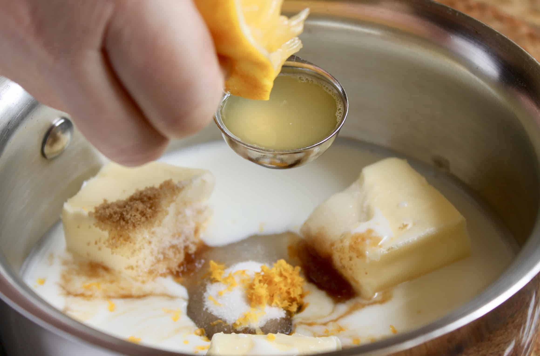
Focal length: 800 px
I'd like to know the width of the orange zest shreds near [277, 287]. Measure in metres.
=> Just about 0.019 metres.
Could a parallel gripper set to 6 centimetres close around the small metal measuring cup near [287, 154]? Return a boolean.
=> true
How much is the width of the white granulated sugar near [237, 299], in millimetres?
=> 27 millimetres
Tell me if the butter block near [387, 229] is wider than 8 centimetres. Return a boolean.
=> false
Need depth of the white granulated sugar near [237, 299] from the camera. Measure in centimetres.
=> Estimated at 26.5 centimetres.
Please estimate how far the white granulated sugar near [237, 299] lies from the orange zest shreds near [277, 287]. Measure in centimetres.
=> I'd say 1.4 centimetres.
